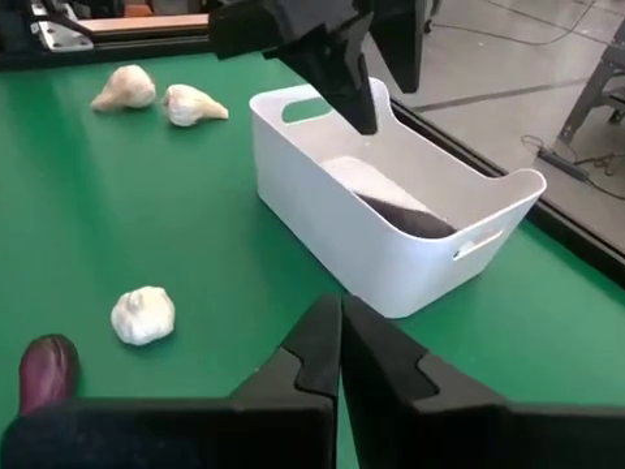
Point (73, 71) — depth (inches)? The z-distance from the camera to point (73, 71) is 20.1 in.
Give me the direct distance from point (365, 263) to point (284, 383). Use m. The vector from point (365, 263) to point (284, 383) has a length of 0.208 m.
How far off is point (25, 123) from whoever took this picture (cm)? From the viewpoint of this photo, point (25, 123) is 41.0 cm away.
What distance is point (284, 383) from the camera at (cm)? From the lens, point (284, 383) is about 6.1 cm away.
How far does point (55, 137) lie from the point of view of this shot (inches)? The camera sees point (55, 137) at a depth of 15.6 in.
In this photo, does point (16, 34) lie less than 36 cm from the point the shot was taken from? No.
